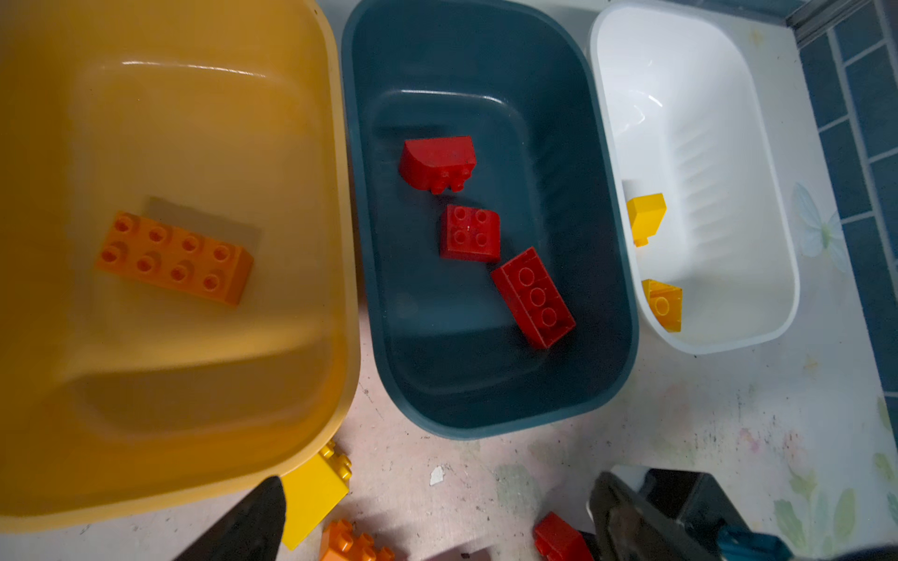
1. Would the orange block at [151, 252] survive a crop that discards everything to the right of the gripper?
yes
2. Gust hitting the orange block at [151, 252] on its centre-facing side: would it move right or left in the photo?
left
3. Would pulling the yellow tub at [173, 106] to the right bring it closer to the centre of the photo?
yes
4. If a hand at the photo's centre retreats from the white tub at [678, 100], does it go left or right?
left
